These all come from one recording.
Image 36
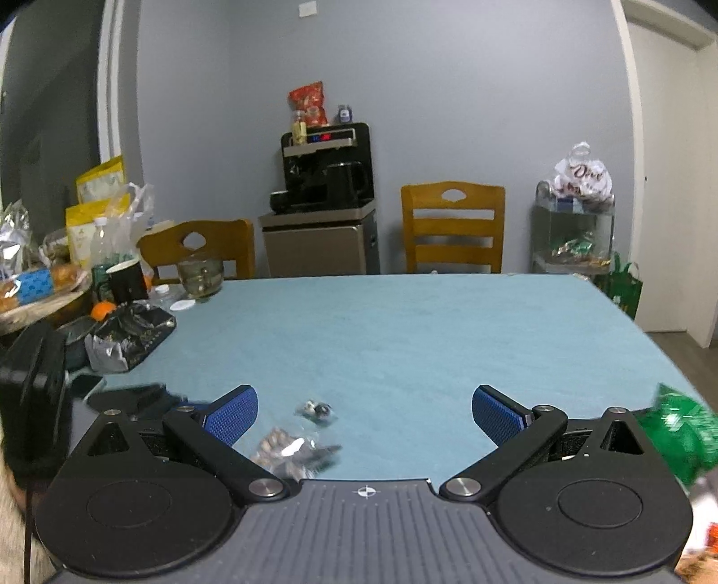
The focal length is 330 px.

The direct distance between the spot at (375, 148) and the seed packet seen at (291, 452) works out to 140.9 cm.
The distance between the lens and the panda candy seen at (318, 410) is 31.5 cm.
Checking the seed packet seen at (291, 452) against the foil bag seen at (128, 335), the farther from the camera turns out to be the foil bag.
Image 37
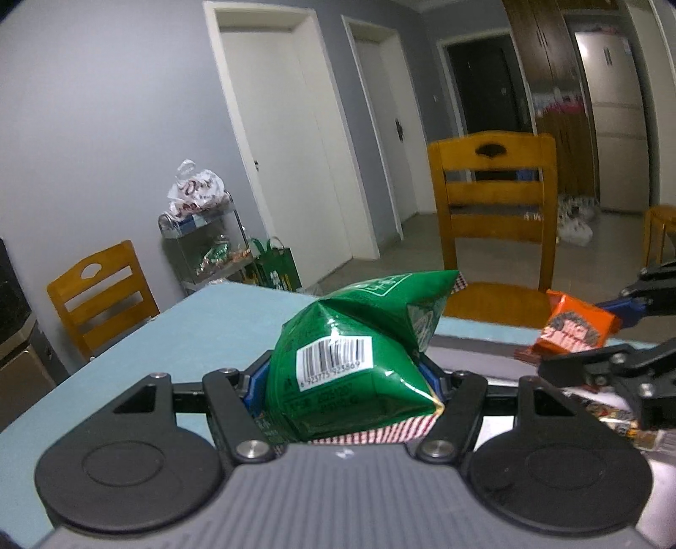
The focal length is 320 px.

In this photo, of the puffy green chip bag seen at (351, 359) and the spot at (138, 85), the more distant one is the spot at (138, 85).
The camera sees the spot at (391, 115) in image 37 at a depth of 286.7 cm.
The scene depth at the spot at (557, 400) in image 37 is 7.1 cm.
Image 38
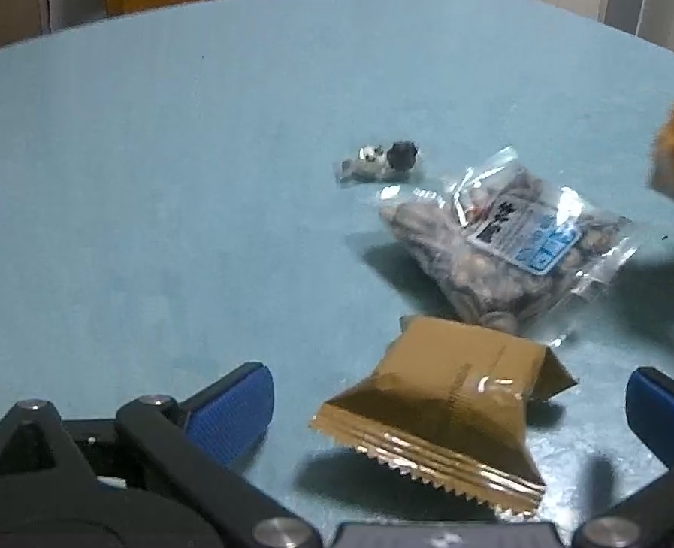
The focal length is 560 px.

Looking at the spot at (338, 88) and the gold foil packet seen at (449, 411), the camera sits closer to the gold foil packet seen at (449, 411).
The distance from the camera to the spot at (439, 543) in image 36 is 4.0 cm.
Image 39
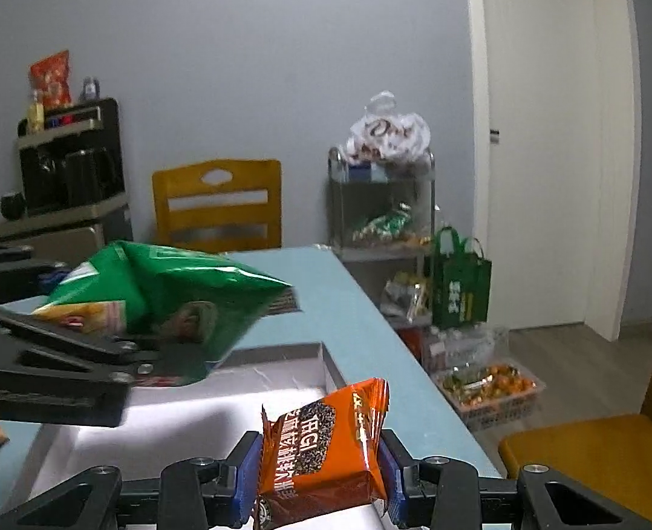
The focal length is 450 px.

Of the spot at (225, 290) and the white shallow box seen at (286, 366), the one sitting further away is the white shallow box seen at (286, 366).
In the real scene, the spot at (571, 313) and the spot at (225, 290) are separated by 237.4 cm, point to point.
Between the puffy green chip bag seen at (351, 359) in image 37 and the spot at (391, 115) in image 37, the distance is 329.7 cm.
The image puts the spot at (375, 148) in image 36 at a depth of 138.2 cm.
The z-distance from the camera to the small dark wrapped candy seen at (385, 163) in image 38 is 28.4 cm.
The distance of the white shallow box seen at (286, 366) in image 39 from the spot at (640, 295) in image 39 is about 237.3 cm.
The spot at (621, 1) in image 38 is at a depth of 214.9 cm.
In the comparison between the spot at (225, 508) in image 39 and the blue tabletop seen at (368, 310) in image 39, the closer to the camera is the spot at (225, 508) in image 39.
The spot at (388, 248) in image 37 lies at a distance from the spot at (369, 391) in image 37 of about 261.1 cm.
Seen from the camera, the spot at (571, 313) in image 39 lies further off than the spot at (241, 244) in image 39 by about 64.5 cm.
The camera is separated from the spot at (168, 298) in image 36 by 66.4 cm.
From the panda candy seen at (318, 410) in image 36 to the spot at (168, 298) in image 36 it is 54.7 cm.
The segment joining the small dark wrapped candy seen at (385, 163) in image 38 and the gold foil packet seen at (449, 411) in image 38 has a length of 17.5 cm.
